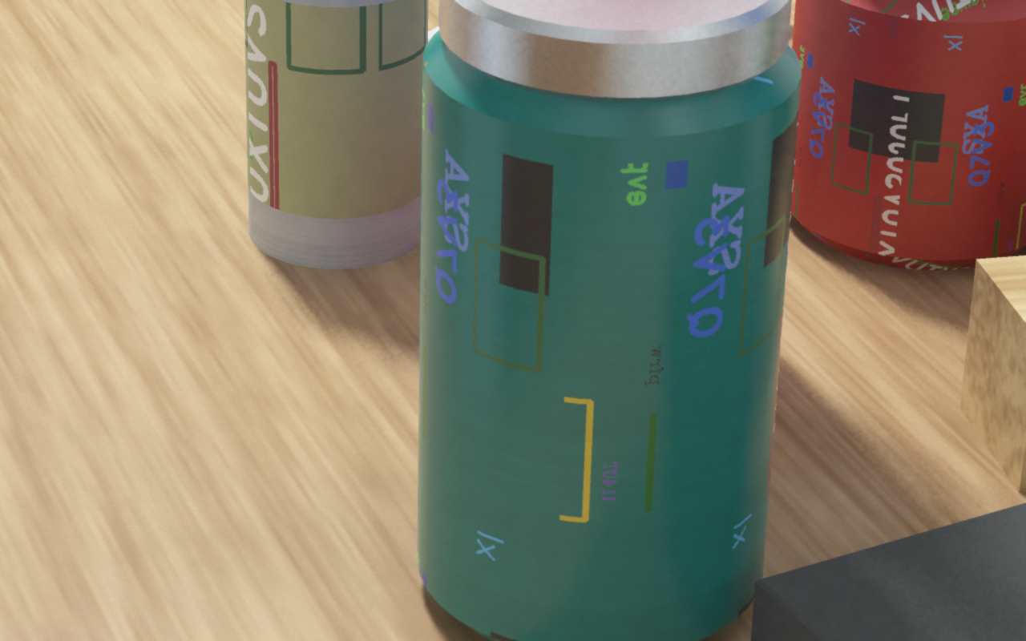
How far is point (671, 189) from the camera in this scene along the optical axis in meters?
0.559

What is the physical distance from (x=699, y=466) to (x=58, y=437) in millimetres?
179

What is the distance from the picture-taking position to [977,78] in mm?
755

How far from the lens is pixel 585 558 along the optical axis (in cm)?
59.7

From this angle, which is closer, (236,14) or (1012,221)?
(1012,221)

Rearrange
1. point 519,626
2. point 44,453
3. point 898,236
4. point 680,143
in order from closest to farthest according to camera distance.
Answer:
point 680,143 → point 519,626 → point 44,453 → point 898,236

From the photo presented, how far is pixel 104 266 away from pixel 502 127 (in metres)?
0.244

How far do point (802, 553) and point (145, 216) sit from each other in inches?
9.35

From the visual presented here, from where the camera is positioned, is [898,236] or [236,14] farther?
[236,14]

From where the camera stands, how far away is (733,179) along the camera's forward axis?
56.6cm

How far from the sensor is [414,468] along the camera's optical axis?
687 mm

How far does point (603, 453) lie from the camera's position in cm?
58.5

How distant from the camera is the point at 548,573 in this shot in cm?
60.0

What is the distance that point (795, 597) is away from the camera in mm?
604

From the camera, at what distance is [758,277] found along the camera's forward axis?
58.3 centimetres

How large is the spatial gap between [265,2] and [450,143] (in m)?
0.192

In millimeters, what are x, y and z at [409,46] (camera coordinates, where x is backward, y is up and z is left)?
(-760, 72, 27)

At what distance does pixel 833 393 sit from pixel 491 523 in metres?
0.151

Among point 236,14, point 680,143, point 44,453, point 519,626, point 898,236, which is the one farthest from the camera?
point 236,14

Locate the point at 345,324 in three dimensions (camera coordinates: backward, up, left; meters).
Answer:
(-0.750, -0.001, 0.043)

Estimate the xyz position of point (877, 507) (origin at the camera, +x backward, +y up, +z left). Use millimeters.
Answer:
(-676, -44, -85)

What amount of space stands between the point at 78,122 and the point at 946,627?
365 mm
